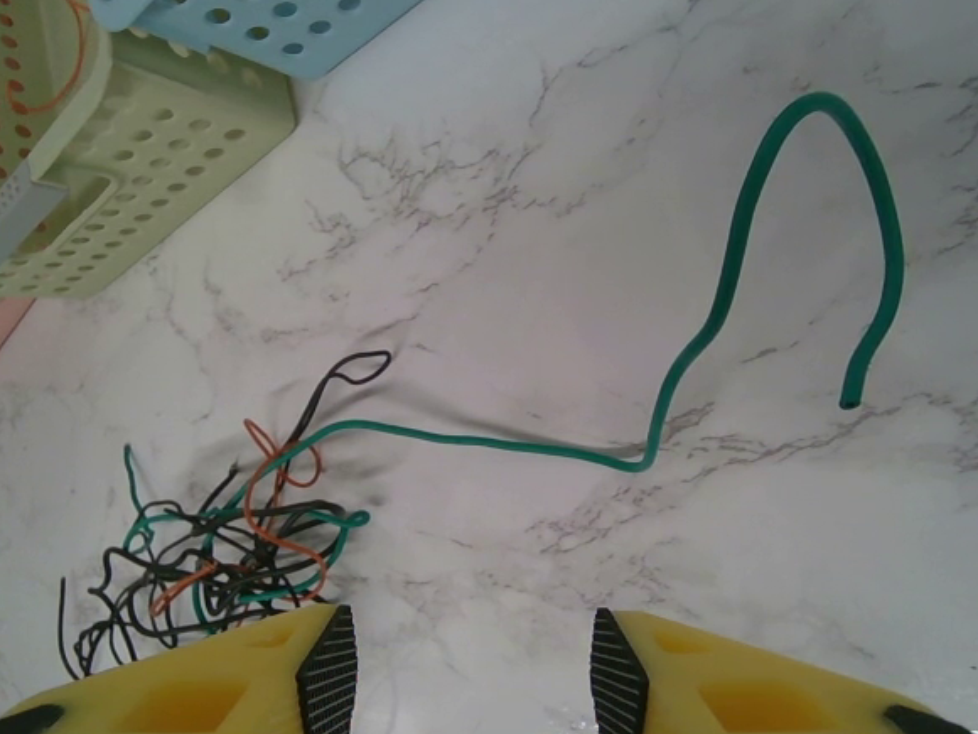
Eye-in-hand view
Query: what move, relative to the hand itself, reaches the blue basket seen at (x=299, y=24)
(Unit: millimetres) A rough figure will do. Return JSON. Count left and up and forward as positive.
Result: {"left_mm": 61, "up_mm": 84, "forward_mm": 189}
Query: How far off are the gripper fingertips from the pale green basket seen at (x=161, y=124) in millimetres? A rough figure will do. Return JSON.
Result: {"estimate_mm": 226}
